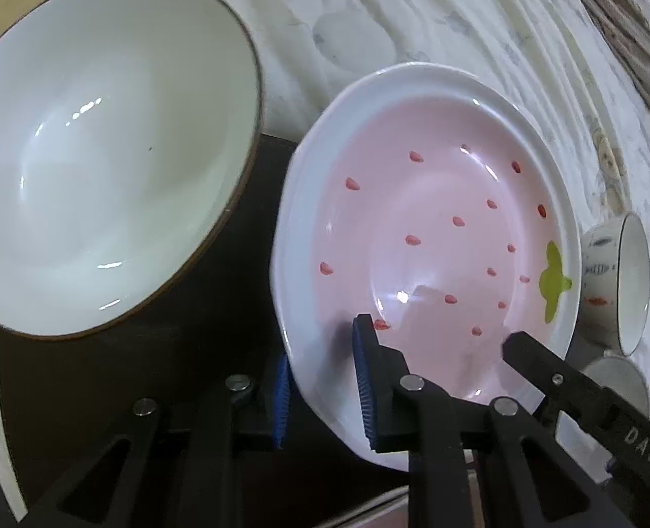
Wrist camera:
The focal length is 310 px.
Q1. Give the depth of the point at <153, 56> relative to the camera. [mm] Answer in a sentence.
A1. Measured from the camera, the point at <153, 56> is 79 millimetres away.

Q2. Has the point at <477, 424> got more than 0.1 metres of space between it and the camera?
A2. no

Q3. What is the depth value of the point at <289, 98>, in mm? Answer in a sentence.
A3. Along the camera's viewing axis, the point at <289, 98> is 131 millimetres out.

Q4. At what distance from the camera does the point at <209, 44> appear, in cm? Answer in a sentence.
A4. The depth of the point at <209, 44> is 7.1 centimetres.

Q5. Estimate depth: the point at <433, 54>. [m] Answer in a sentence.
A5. From where the picture was taken, the point at <433, 54> is about 0.163 metres away.

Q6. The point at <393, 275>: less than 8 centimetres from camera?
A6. no

